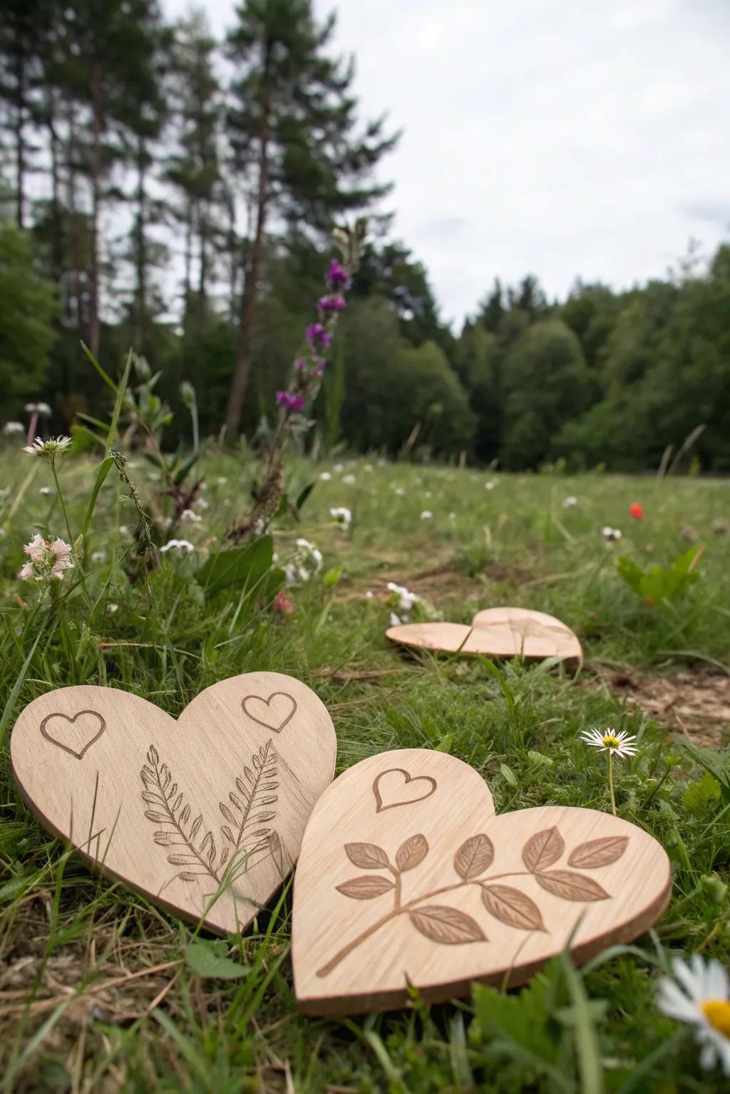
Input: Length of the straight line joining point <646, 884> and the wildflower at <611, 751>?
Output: Approximately 9.1 centimeters.
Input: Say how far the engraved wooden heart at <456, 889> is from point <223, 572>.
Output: Approximately 28.2 centimeters.
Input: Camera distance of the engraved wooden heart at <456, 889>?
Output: Approximately 28.8 centimeters.
